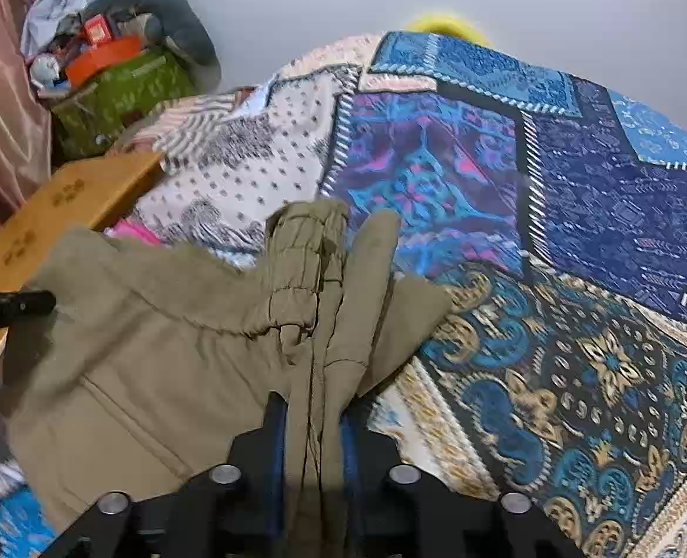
The real-world distance between the spot at (191,145) and the spot at (551,361) is approximately 695 millimetres.
Looking through the camera, the spot at (567,223) is about 261 millimetres away.
The Euclidean distance from the spot at (519,95) to the spot at (58,304) measures 507 millimetres.
